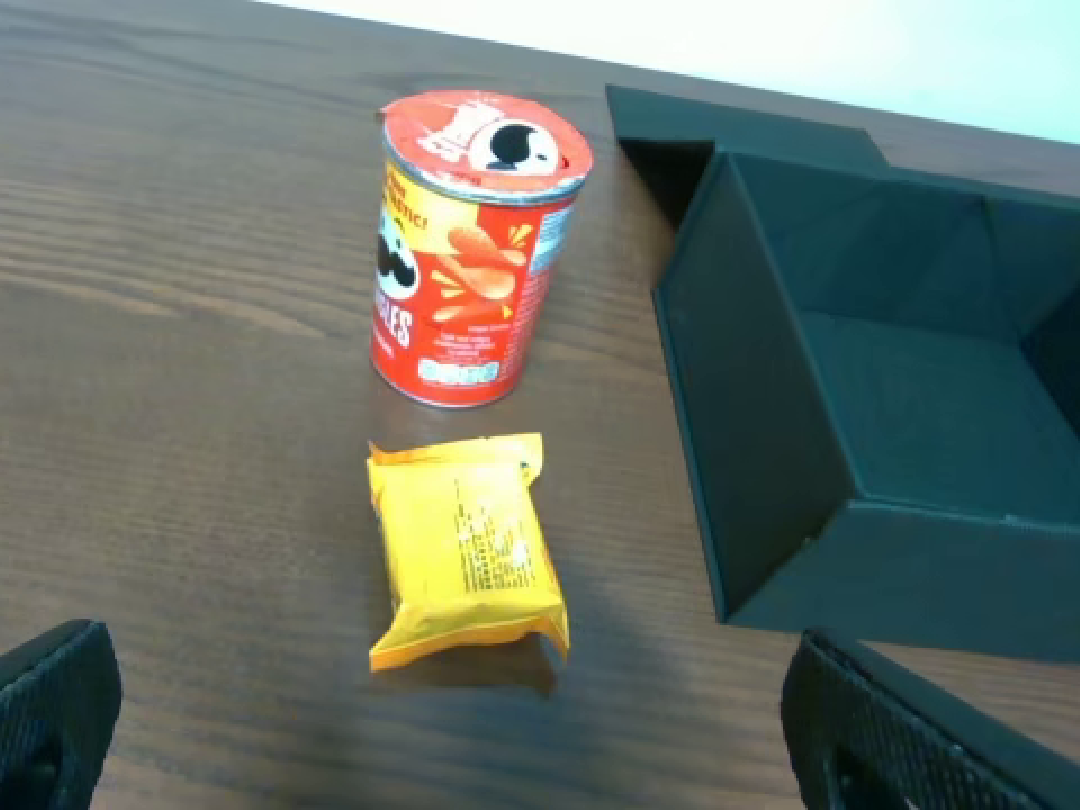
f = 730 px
The width across the can works out to 0.064 meters.
The range from the camera to the can is 0.240 meters.
The estimated length of the can is 0.117 meters.
